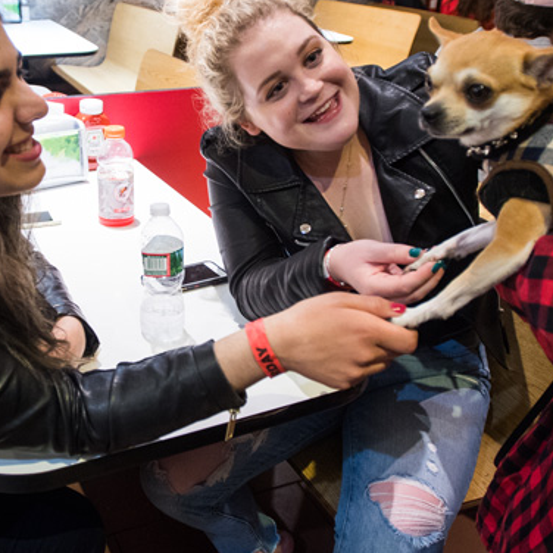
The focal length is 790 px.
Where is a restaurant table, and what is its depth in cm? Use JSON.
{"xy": [121, 331], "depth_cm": 105.6}
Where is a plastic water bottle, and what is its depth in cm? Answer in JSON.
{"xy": [162, 278], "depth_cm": 109.4}
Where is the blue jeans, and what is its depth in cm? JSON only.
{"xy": [375, 459], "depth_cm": 104.2}
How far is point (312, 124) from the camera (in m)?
1.09
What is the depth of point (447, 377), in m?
1.11
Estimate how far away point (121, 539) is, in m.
1.46
